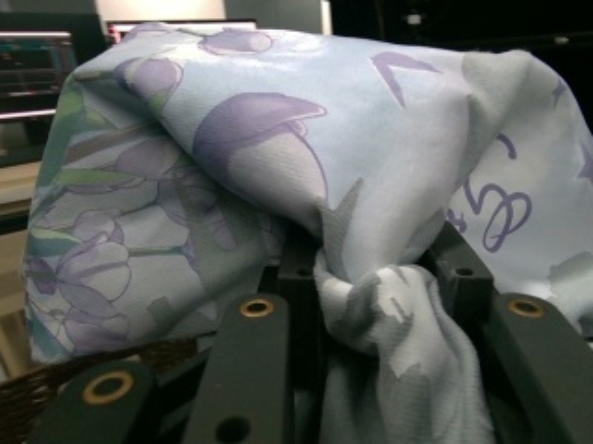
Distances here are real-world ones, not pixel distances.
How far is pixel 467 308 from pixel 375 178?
0.032 meters

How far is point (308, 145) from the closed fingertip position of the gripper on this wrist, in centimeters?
4.1

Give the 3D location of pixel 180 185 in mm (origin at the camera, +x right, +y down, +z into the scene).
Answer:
(-32, -10, 113)

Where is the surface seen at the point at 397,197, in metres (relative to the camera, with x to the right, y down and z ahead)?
(0.021, -0.005, 0.081)

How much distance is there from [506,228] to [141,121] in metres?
0.104

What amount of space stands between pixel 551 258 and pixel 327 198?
0.077 metres

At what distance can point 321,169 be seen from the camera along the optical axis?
82 mm

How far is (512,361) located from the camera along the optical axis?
0.206 feet

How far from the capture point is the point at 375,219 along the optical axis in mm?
81

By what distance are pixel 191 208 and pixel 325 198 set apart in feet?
0.154

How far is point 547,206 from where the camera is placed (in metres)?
0.111

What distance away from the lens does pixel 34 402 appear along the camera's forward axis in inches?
17.21

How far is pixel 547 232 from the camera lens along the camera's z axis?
11.2 centimetres

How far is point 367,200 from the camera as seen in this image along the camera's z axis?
0.082 metres

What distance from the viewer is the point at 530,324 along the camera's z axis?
0.216ft

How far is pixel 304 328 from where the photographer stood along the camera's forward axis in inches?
3.12

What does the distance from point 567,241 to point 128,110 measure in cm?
12.9

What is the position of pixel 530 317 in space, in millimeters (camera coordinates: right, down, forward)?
(42, 17, 68)

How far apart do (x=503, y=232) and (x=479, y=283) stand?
0.043 meters
